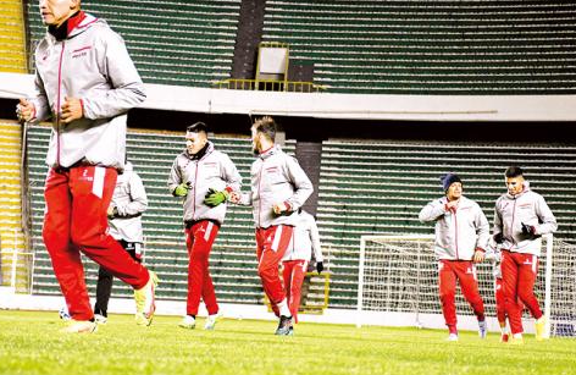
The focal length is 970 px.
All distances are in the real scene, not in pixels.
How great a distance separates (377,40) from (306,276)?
28.8 feet

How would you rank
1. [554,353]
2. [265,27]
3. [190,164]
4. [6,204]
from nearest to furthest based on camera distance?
[554,353], [190,164], [6,204], [265,27]

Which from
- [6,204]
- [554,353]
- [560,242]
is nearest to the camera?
[554,353]

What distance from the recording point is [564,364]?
6.33 meters

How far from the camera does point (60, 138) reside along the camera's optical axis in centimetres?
614

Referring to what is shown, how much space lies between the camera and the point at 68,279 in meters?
6.20

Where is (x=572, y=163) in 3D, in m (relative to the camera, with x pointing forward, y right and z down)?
(26.19, 7.75, -0.66)

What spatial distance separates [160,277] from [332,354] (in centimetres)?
1844

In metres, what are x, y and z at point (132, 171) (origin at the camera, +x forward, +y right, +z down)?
(11.26, -1.80, -0.18)

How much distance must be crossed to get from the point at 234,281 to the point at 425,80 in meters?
8.41

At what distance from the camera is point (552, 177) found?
25830 millimetres

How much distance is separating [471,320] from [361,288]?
278 cm

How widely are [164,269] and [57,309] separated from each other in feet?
10.8

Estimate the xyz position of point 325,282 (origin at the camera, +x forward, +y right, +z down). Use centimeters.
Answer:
(2378, 91, 233)

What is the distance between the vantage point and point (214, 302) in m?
10.8

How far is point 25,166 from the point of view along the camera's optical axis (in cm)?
2619

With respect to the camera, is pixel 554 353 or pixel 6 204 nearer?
pixel 554 353

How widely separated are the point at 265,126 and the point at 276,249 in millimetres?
1316

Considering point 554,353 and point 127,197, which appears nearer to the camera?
point 554,353

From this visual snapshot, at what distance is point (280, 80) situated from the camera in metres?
28.2

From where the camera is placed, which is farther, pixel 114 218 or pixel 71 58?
pixel 114 218

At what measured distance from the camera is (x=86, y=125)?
20.3 feet

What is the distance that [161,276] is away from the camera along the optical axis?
78.6ft
